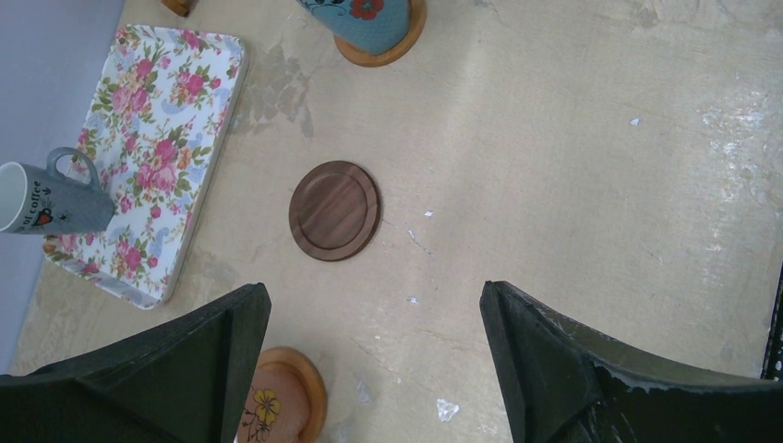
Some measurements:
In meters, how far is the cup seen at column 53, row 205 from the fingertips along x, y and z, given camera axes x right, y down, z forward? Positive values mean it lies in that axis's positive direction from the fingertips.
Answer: [-0.330, -0.045, 0.237]
